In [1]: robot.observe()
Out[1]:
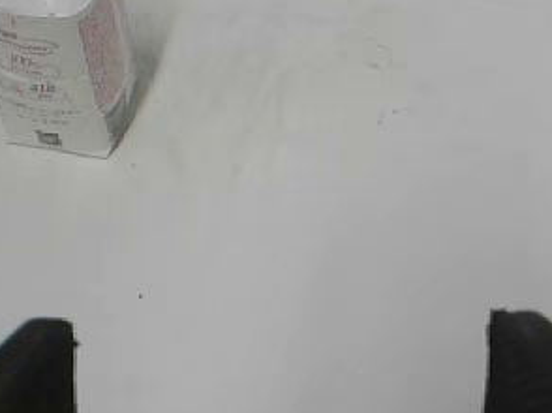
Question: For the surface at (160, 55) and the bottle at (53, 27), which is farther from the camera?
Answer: The surface at (160, 55) is more distant.

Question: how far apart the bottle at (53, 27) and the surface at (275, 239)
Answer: Roughly 0.130 m.

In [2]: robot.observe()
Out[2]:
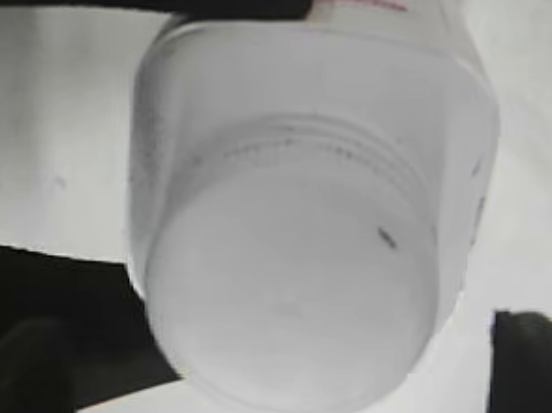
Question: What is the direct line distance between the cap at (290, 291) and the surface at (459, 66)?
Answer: Around 0.044 m, point to point.

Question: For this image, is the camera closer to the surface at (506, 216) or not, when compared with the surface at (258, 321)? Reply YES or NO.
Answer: NO

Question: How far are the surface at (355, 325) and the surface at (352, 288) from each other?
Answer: The distance is about 0.006 m.

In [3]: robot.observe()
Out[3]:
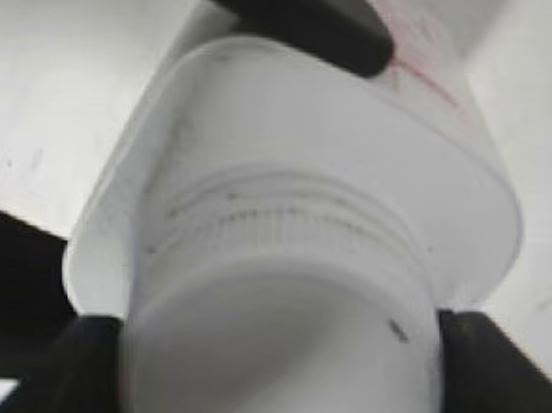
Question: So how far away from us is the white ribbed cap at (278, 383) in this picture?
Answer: Somewhere near 0.103 m.

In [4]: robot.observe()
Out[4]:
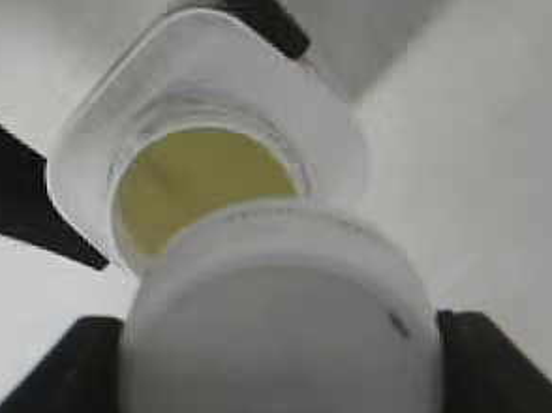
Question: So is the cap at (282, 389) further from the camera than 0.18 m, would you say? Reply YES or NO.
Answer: NO

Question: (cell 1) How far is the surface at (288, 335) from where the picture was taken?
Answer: Roughly 0.381 m.

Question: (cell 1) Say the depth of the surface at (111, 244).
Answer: 0.409 m or so.

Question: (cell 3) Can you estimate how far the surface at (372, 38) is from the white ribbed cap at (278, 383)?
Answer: About 0.045 m, straight-line.

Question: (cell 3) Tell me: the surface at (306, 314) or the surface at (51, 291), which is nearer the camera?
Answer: The surface at (306, 314) is closer to the camera.

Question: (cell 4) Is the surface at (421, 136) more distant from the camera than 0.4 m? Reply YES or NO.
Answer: NO

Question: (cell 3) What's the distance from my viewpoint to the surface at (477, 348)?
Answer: Looks like 0.105 m.

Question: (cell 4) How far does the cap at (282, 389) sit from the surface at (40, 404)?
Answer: Straight line: 0.027 m.

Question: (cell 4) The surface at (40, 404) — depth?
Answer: I'd estimate 0.094 m.

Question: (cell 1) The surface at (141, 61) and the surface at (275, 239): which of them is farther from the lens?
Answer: The surface at (141, 61) is deeper.

